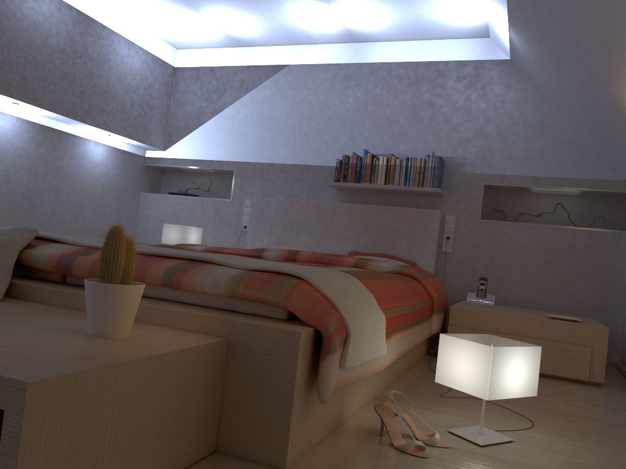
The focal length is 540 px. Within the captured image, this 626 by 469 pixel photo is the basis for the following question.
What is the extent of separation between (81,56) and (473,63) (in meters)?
3.07

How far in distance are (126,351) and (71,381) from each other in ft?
0.72

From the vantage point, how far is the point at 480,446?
1750mm

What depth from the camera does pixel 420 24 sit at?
13.6 feet

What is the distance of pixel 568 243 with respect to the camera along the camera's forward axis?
3.94 meters

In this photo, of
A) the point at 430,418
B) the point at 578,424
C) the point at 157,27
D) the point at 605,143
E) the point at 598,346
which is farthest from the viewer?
the point at 157,27

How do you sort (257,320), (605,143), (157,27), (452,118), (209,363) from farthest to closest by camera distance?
(157,27) → (452,118) → (605,143) → (257,320) → (209,363)

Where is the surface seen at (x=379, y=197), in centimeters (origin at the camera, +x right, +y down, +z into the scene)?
(55, -31, 447)

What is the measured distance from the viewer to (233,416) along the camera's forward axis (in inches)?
57.1

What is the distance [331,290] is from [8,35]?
10.7 ft

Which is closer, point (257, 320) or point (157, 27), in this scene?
point (257, 320)

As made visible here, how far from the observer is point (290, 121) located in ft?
15.8

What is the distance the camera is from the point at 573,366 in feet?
9.92

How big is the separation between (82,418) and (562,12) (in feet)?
9.12

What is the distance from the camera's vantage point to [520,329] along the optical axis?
3.14 m

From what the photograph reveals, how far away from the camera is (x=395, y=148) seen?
4453mm

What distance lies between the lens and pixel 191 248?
3.77 m

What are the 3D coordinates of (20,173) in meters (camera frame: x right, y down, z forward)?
(-2.20, -0.46, 4.07)

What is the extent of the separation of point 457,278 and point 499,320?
3.37ft

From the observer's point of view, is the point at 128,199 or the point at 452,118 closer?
the point at 452,118

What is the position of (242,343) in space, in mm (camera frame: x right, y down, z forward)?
(-190, 293, 1457)

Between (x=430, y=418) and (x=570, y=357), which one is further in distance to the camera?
(x=570, y=357)

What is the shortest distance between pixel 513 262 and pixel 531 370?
2.39 m
